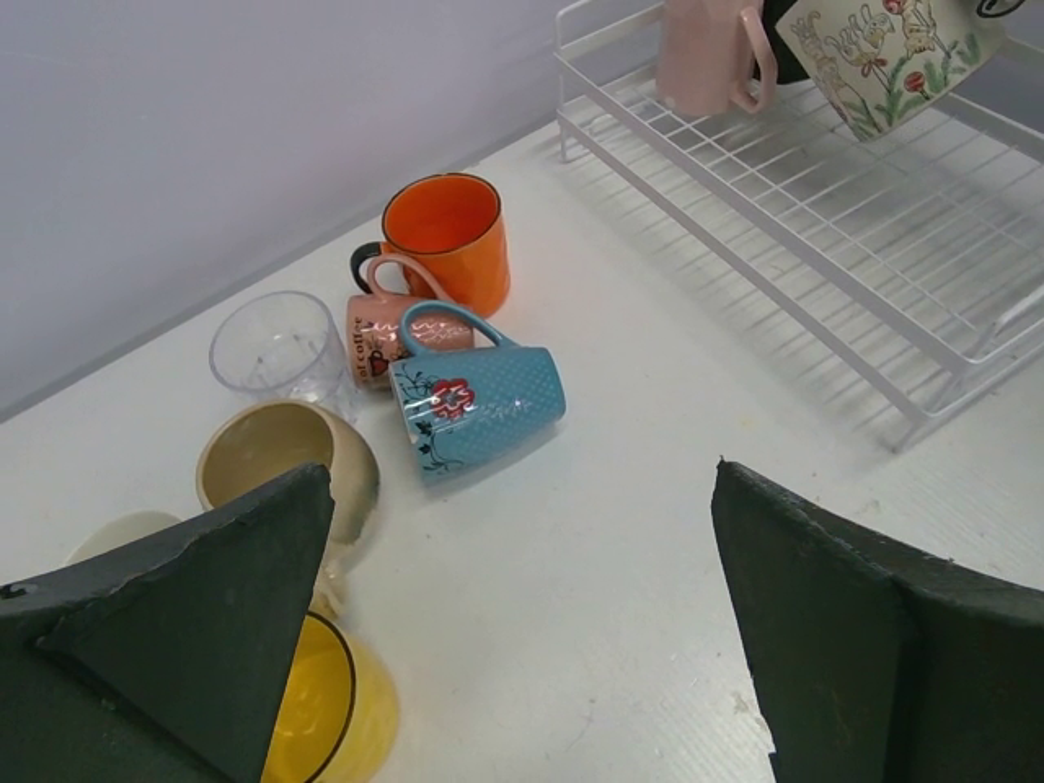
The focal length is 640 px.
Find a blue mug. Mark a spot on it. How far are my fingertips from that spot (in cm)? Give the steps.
Where the fingertips would meet: pixel (523, 475), depth ≈ 14.9 cm
Blue mug: pixel (473, 403), depth ≈ 39.3 cm
Ahead = object depth - fingertip depth = 39.3 - 14.9 = 24.4 cm
Right of the fingertips ≈ -3.0 cm
Down from the fingertips ≈ -1.5 cm
Straight-line distance = √(ahead² + right² + down²) = √(24.4² + (-3.0)² + (-1.5)²) = 24.6 cm
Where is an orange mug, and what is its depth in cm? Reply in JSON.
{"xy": [444, 221], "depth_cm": 51.4}
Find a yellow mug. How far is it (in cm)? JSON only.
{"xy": [353, 733], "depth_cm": 29.4}
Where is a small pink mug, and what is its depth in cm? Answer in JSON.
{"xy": [712, 44], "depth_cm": 50.9}
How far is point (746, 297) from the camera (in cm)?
50.4
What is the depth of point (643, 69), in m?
0.65
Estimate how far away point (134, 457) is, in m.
0.49
